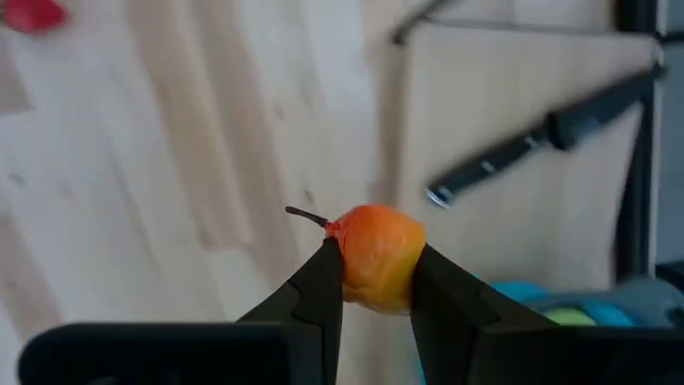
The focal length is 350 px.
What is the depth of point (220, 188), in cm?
29.9
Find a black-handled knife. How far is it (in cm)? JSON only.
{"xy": [534, 139], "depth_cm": 26.4}
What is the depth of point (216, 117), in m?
0.285
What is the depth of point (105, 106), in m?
0.273
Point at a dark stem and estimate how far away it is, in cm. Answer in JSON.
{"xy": [306, 215], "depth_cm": 31.4}
